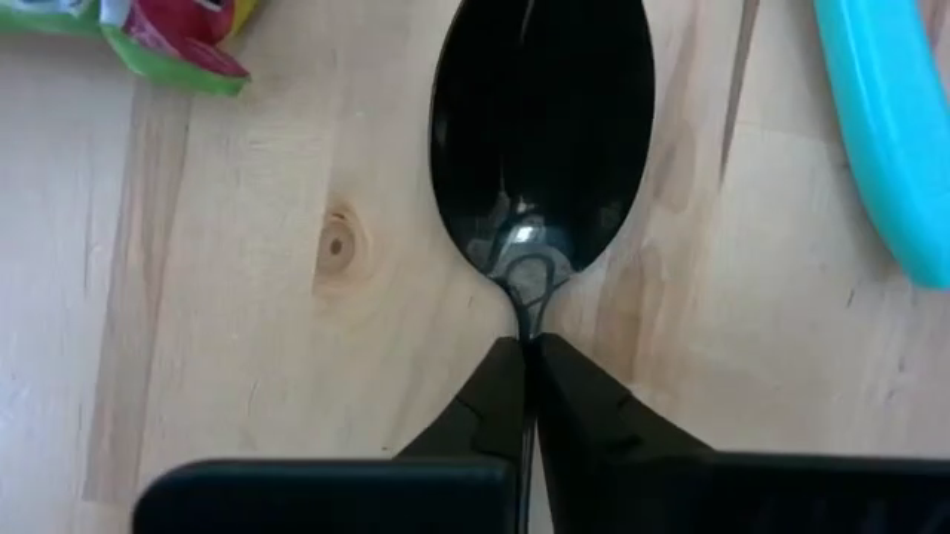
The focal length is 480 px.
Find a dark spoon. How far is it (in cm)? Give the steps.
Location: (542, 98)
Opposite edges: (434, 183), (639, 183)
Apparent size = 639 − 434 = 205 px
Physical size ≈ 4.0 cm
Depth = focal length × physical size ÷ apparent size = 480 × 4.0 ÷ 205 = 9.4 cm
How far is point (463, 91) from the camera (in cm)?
9.2
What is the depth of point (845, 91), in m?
0.093
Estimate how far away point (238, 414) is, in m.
0.097
